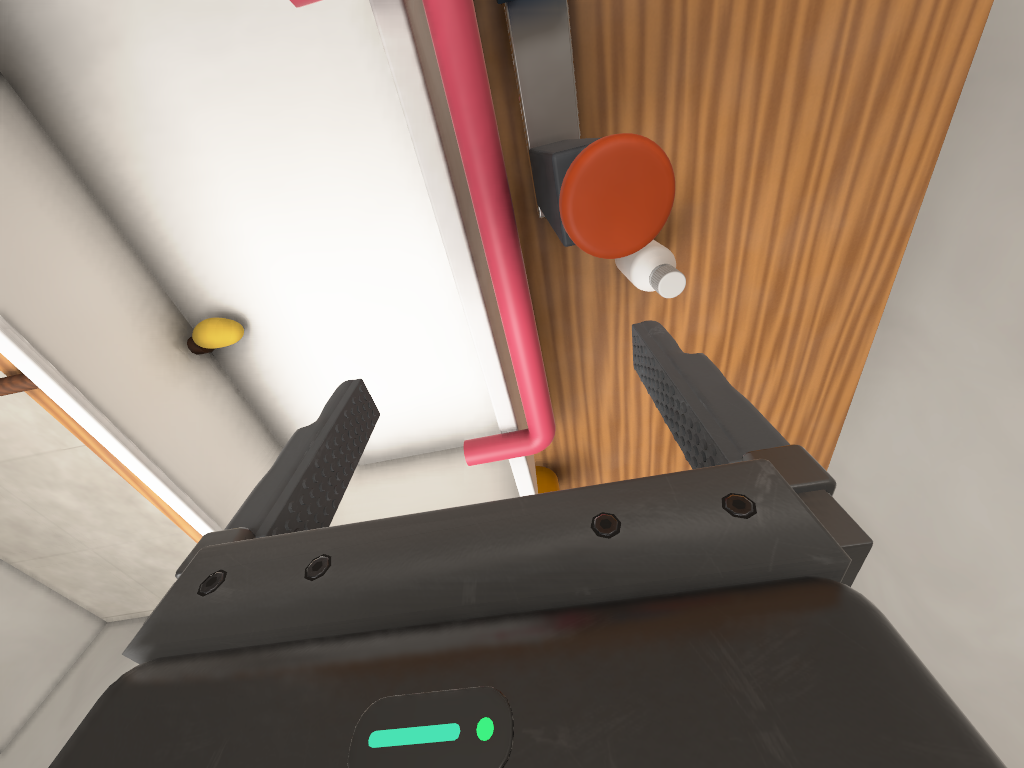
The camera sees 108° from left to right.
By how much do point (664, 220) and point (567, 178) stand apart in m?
0.04

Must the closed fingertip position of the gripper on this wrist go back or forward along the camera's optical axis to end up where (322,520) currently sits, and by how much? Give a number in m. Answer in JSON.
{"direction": "back", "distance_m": 0.040}

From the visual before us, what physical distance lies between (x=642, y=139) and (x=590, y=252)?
0.04m

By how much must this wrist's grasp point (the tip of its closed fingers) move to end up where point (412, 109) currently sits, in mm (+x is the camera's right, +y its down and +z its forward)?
(-40, -122, 18)

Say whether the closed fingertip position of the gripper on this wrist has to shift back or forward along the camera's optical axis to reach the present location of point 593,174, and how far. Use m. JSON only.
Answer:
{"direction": "back", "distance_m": 0.018}

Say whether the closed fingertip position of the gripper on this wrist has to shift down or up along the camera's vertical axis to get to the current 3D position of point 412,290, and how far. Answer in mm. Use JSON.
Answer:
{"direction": "up", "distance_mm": 81}

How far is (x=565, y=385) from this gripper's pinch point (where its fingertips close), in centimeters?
26.9

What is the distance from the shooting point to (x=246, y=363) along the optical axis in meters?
0.38

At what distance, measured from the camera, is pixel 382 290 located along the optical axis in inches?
13.46

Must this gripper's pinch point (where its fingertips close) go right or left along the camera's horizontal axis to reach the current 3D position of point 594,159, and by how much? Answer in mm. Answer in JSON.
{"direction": "right", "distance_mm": 36}

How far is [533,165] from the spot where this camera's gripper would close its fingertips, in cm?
18.4

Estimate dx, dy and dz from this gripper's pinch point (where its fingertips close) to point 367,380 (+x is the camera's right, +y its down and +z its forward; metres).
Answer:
(-0.147, 0.001, 0.240)

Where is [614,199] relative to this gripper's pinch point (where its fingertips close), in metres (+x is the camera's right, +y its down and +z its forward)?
(0.045, -0.065, -0.013)

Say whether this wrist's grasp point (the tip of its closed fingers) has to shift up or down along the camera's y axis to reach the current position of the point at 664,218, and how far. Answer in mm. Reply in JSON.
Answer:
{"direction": "up", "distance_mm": 60}

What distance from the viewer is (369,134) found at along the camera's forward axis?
0.28 meters

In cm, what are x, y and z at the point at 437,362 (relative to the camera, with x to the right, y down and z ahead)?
(-7.7, -2.2, 38.5)

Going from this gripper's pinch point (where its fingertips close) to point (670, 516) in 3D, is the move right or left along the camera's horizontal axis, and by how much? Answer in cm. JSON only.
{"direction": "right", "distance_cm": 3.1}

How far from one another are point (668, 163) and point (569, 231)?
0.136 ft

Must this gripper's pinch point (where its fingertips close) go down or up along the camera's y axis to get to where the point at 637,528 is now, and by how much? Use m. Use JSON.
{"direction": "down", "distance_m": 0.028}

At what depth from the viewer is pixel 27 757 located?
5.321ft
